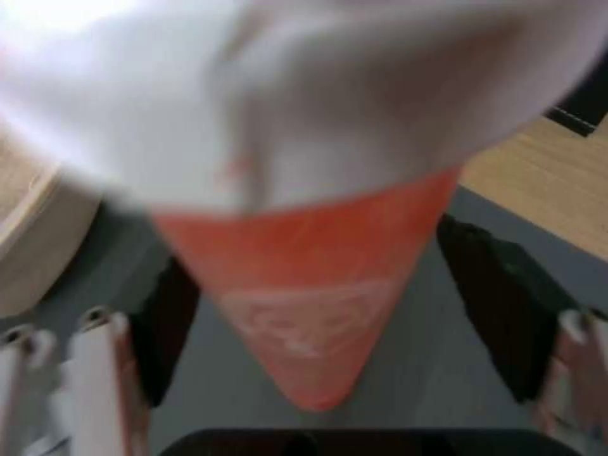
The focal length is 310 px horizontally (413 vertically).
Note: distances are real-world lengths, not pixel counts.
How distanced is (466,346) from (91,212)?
0.262m

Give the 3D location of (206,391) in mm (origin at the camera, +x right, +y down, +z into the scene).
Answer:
(-56, 69, 173)

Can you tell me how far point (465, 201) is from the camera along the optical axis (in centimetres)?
21.9

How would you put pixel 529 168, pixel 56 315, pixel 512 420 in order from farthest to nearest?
pixel 529 168
pixel 56 315
pixel 512 420

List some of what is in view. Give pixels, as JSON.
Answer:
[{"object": "cup", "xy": [316, 304]}]

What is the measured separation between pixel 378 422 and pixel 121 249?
187mm

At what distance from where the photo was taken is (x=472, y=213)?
0.703 ft

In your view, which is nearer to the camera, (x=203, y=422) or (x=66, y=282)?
(x=203, y=422)

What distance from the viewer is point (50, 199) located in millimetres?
178

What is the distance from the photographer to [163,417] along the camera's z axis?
0.169m

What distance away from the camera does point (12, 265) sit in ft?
0.565

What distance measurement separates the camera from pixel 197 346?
183 mm

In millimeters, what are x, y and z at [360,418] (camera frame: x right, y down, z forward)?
(30, 76, 164)

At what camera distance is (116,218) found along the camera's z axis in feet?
0.738

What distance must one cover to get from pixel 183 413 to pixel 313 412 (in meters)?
0.072

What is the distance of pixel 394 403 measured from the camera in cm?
16.6

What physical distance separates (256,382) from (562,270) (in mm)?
198

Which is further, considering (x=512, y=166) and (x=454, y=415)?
(x=512, y=166)
